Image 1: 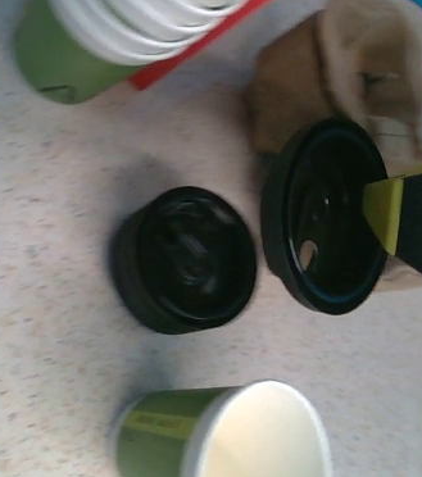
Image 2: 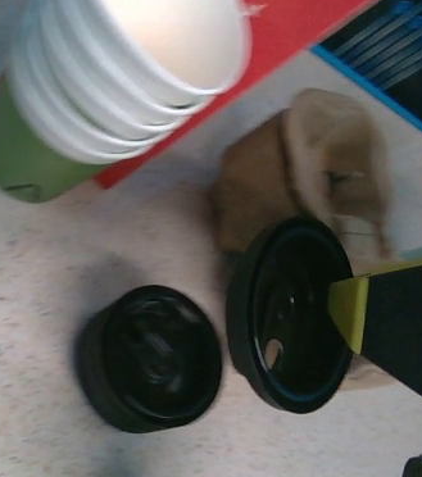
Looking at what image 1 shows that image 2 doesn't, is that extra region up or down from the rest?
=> down
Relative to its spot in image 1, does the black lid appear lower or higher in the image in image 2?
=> lower
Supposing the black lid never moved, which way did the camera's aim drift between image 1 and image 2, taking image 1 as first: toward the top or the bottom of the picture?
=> the top
